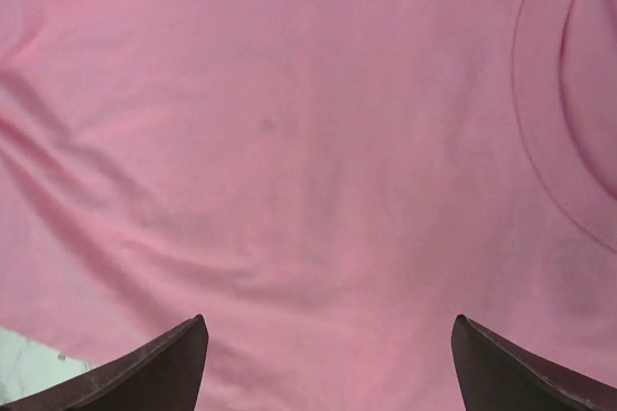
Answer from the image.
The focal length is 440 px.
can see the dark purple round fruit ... NO.
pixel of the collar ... (605, 223)
